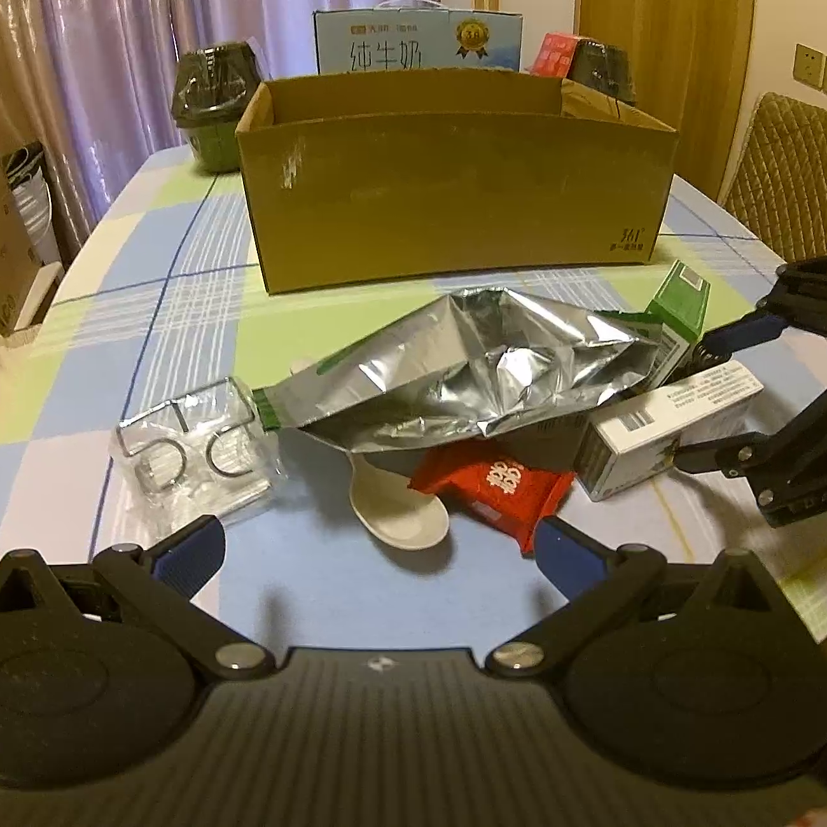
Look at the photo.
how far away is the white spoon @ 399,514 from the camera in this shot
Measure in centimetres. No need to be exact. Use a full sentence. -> The white spoon @ 399,514 is at a depth of 20cm.
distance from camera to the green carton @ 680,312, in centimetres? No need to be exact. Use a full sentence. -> The green carton @ 680,312 is at a depth of 19cm.
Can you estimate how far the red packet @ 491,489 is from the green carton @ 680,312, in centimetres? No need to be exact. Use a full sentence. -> From the green carton @ 680,312 to the red packet @ 491,489 it is 13cm.
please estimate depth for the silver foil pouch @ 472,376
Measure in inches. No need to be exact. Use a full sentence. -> From the viewpoint of this photo, the silver foil pouch @ 472,376 is 8in away.
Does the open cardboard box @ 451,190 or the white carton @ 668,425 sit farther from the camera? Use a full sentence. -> Between the white carton @ 668,425 and the open cardboard box @ 451,190, the one that lies farther from the camera is the open cardboard box.
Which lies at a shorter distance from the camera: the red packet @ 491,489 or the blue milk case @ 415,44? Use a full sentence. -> In this photo, of the red packet @ 491,489 and the blue milk case @ 415,44, the one closer to the camera is the red packet.
